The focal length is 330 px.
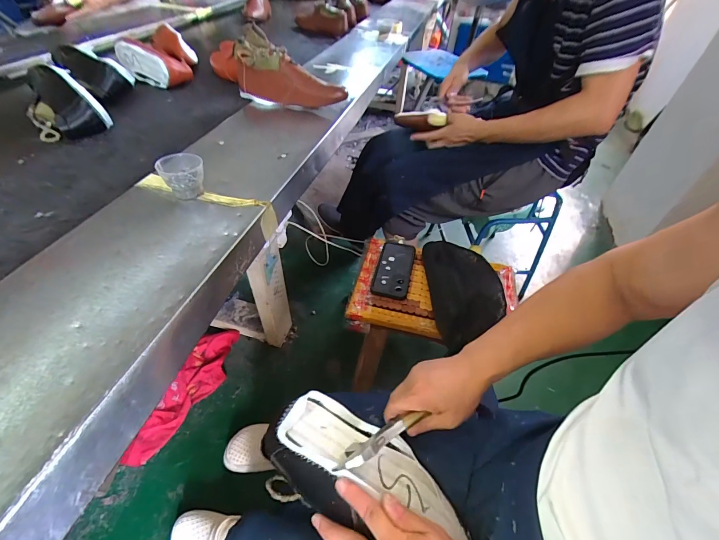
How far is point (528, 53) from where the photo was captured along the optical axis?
79.9 centimetres

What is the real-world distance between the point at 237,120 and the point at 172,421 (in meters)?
0.836

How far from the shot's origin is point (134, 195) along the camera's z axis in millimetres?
502

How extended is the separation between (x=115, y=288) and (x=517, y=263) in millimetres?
1572

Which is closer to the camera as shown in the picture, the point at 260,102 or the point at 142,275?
the point at 142,275

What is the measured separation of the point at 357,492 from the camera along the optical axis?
0.344m

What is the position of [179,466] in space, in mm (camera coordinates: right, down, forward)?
(-480, 523, 878)

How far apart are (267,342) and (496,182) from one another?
2.820ft

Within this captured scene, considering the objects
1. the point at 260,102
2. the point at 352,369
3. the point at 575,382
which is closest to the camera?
the point at 575,382

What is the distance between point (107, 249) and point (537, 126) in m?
0.873

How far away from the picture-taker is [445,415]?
1.280 ft

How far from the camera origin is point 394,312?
26.91 inches

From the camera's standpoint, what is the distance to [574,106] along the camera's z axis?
722 mm

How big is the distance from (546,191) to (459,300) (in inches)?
20.46

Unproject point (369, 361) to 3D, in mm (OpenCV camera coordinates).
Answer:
(26, 230, 827)

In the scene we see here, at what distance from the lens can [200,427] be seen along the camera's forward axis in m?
0.944

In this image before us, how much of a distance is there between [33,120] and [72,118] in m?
0.108

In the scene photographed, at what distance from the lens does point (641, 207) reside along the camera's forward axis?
149.5 cm

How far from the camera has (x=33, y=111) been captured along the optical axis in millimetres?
690

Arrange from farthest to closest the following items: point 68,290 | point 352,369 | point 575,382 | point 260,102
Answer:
point 352,369 > point 260,102 > point 575,382 > point 68,290

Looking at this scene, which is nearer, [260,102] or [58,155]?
[58,155]

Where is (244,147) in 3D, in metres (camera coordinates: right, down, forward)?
(-0.224, -0.237, 0.639)

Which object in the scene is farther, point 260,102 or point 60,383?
point 260,102
